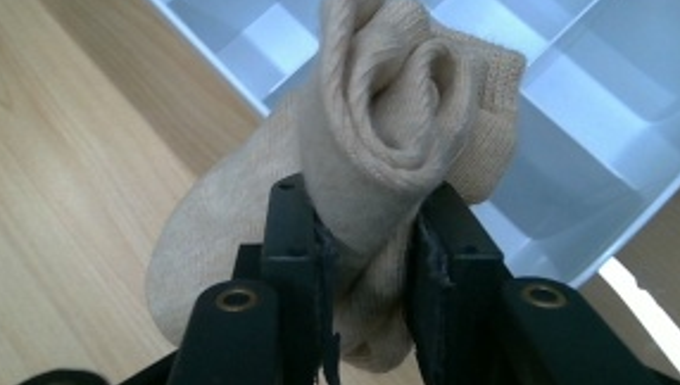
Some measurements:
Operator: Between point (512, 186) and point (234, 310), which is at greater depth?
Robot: point (512, 186)
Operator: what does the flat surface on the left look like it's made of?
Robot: wood or wood-look laminate
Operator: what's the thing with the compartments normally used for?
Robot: sorting and storing small items
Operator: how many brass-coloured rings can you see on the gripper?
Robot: two
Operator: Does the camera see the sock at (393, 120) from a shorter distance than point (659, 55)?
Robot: Yes
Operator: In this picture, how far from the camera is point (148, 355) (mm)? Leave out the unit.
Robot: 238
